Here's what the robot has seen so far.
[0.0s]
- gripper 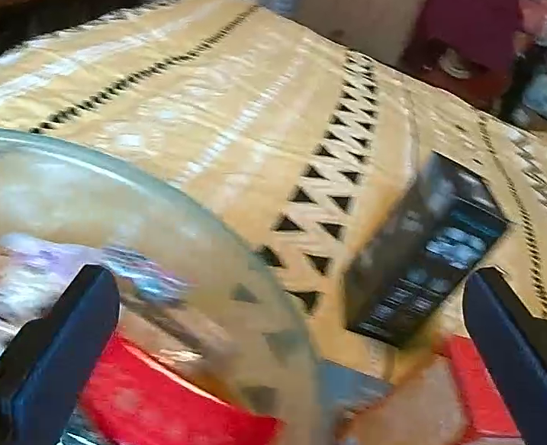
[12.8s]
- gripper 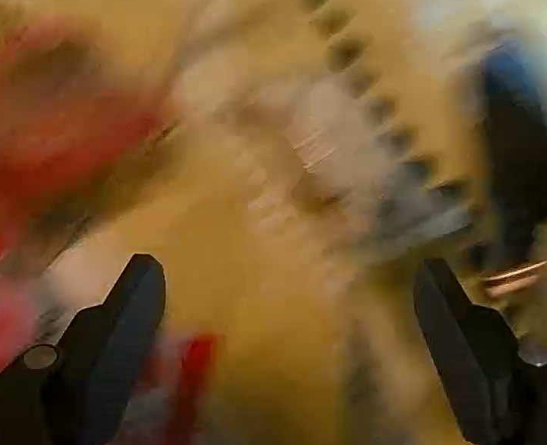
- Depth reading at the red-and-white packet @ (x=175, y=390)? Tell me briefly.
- Somewhere near 135 mm.
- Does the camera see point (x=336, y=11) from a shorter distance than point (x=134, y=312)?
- no
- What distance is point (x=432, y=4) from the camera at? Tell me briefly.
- Somewhere near 284 mm.
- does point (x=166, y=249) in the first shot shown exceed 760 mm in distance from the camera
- no
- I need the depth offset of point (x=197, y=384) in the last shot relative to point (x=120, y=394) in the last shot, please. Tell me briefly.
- 50 mm.
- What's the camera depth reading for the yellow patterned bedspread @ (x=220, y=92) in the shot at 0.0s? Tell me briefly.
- Looks like 776 mm.
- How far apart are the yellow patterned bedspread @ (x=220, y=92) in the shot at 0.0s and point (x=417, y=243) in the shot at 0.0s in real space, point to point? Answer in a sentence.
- It comes to 485 mm.
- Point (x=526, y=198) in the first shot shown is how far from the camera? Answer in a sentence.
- Its depth is about 933 mm.
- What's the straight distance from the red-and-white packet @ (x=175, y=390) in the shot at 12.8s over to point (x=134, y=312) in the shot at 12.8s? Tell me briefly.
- 46 mm
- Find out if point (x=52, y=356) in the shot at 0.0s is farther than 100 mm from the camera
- no
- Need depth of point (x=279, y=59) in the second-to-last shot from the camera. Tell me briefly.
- Around 1018 mm.
